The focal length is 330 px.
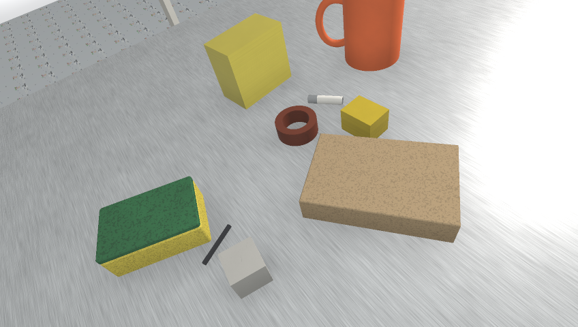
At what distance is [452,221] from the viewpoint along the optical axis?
259 mm

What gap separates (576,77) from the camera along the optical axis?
37.5cm

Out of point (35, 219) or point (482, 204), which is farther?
point (35, 219)

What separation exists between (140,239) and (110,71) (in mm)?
399

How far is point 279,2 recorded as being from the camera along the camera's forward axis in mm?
631

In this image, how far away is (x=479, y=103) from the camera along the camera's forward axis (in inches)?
14.75

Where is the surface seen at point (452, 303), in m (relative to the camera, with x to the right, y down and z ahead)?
(0.123, 0.106, 0.248)

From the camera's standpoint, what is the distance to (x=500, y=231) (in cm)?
27.6

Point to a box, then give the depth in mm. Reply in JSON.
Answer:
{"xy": [385, 186], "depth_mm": 290}

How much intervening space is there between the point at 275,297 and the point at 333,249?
0.212 ft

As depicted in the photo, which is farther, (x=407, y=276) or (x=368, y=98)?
(x=368, y=98)

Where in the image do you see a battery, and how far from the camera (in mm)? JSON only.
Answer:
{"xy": [325, 99], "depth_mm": 411}

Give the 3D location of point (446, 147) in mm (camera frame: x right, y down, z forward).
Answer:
(146, -15, 306)

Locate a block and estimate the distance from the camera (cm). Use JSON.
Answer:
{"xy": [245, 268], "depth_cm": 26.2}

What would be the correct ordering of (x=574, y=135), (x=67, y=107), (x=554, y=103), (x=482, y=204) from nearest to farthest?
(x=482, y=204)
(x=574, y=135)
(x=554, y=103)
(x=67, y=107)

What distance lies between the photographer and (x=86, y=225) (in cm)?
35.8

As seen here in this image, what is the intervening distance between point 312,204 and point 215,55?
0.752 feet

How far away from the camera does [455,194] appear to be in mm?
273

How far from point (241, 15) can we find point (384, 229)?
506 mm

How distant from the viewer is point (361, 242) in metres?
0.292

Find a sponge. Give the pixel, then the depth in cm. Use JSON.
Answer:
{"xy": [151, 227], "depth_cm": 29.7}
